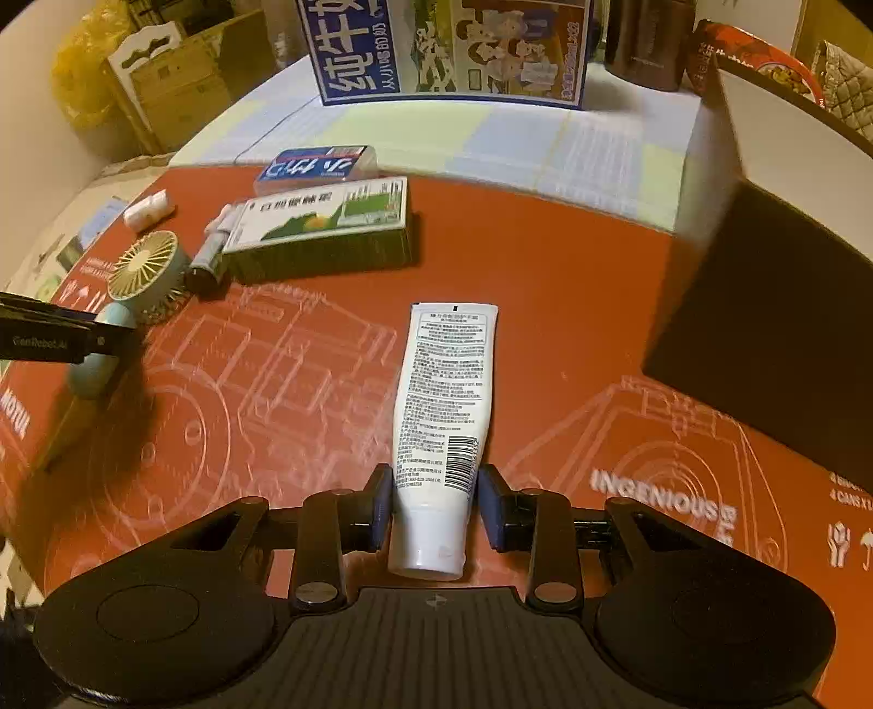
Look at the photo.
Does moving the dark box at [764, 349] to the image centre require increasing its x-coordinate?
(1) yes (2) no
Answer: (2)
Of the two sideways gaps around the dark box at [764, 349], is the gap to the left border the smaller one?
(1) yes (2) no
Answer: (2)
